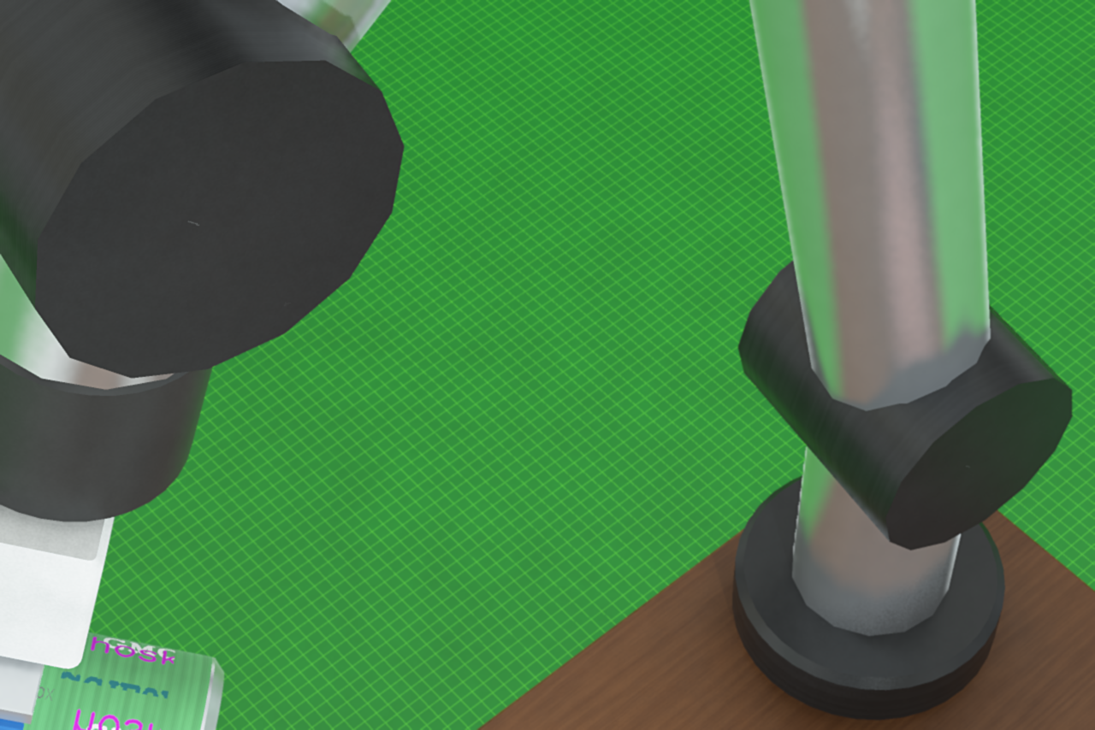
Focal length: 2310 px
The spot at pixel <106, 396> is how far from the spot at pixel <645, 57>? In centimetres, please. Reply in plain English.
~185 cm

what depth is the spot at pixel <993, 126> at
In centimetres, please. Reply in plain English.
Maybe 233 cm.

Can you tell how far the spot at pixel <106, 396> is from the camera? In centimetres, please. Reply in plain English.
About 59 cm from the camera.

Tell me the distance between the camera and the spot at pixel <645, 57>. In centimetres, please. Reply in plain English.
Estimated at 240 cm.

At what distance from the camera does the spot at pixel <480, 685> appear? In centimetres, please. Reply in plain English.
194 cm or so.

